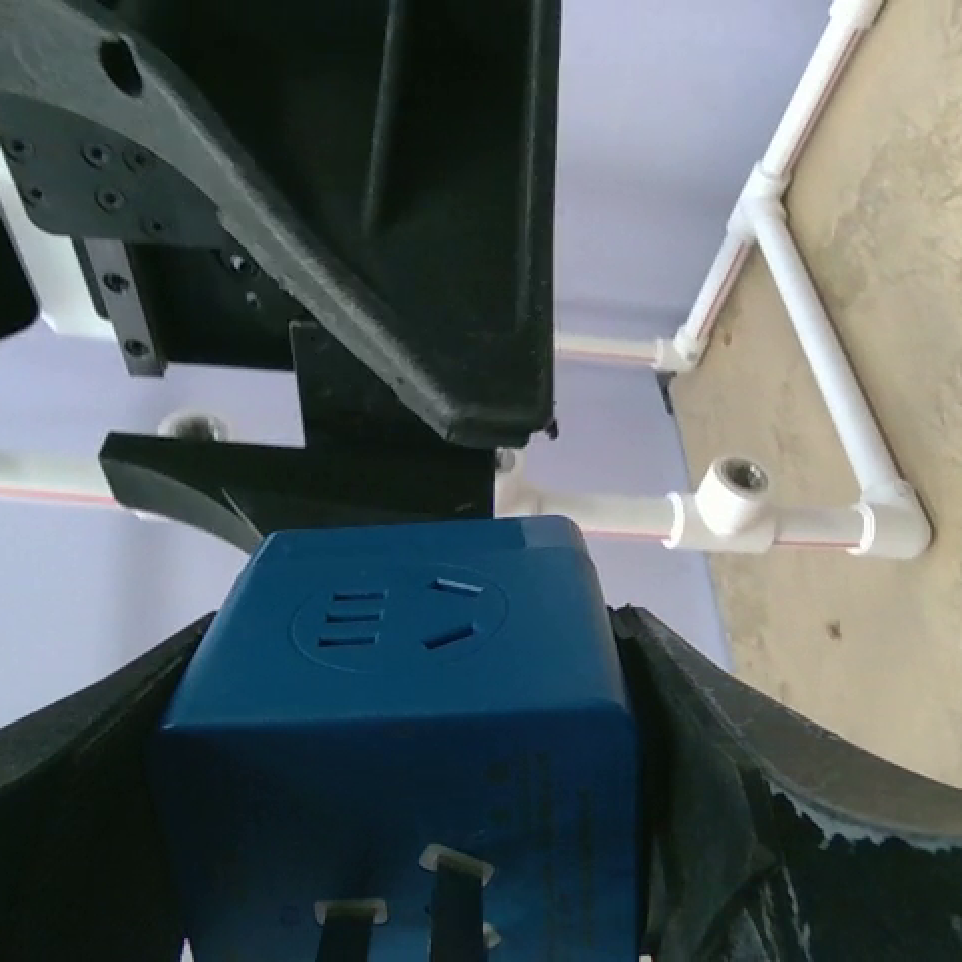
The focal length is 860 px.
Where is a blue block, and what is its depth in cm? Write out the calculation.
Location: (401, 720)
Opposite edges: (153, 745), (636, 738)
Span in the image = sqrt((636 - 153)**2 + (745 - 738)**2) = 483 px
Actual span ~ 5.5 cm
Depth = focal length * actual span / span in the image = 860 * 5.5 / 483 = 9.8 cm
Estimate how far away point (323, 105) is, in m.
0.13
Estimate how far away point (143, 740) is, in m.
0.10
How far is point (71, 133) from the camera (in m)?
0.16
